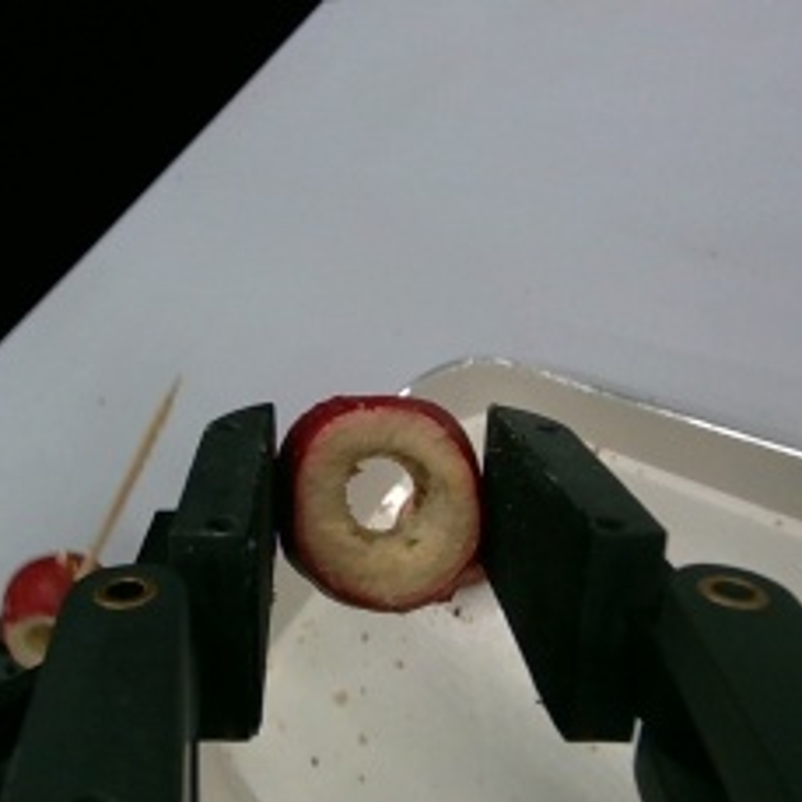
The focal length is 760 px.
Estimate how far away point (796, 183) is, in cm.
22.7
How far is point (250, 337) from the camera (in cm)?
34.0
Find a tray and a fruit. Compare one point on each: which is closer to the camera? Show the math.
Tray: pixel (411, 747), depth ≈ 18.6 cm
Fruit: pixel (390, 569), depth ≈ 8.1 cm
Compare the depths: 8.1 < 18.6
Closer: fruit
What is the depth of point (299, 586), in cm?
22.9
